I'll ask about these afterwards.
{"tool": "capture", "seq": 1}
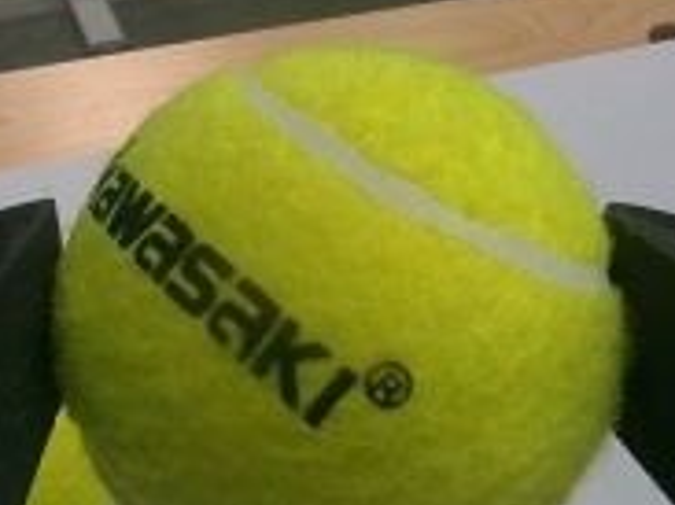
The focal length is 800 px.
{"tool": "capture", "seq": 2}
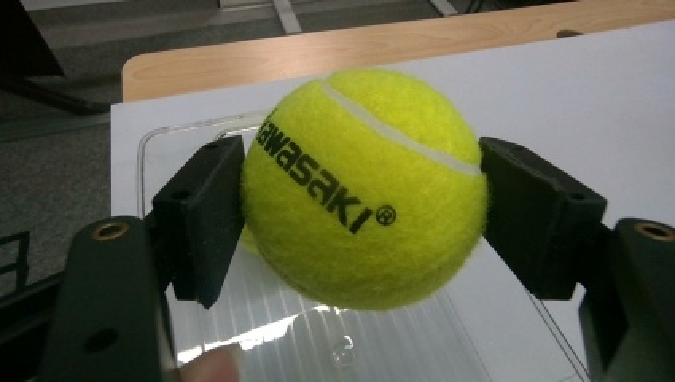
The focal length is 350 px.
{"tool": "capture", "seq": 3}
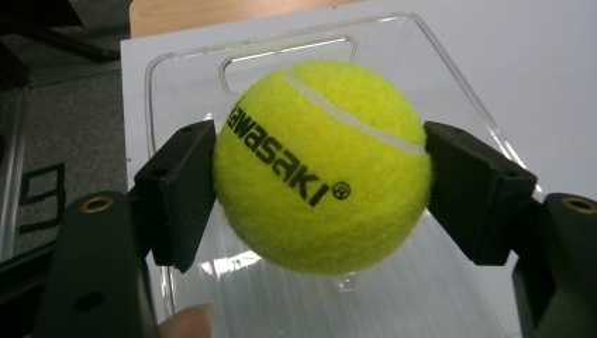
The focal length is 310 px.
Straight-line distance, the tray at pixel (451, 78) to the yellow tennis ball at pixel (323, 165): 231 millimetres.
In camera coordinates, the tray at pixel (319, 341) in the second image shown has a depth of 202 millimetres.
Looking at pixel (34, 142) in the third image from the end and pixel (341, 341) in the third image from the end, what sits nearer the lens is pixel (341, 341) in the third image from the end.
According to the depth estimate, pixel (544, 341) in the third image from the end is 87 millimetres from the camera.
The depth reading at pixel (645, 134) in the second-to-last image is 333 millimetres.
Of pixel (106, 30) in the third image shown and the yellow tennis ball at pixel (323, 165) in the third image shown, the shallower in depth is the yellow tennis ball at pixel (323, 165) in the third image shown.
